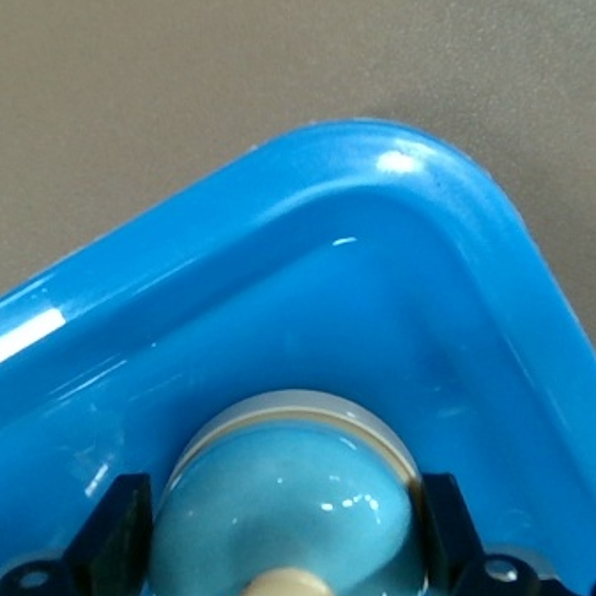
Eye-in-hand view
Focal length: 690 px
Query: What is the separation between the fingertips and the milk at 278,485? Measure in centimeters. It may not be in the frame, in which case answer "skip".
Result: skip
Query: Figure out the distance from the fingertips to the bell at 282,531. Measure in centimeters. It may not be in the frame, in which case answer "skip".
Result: 3.9
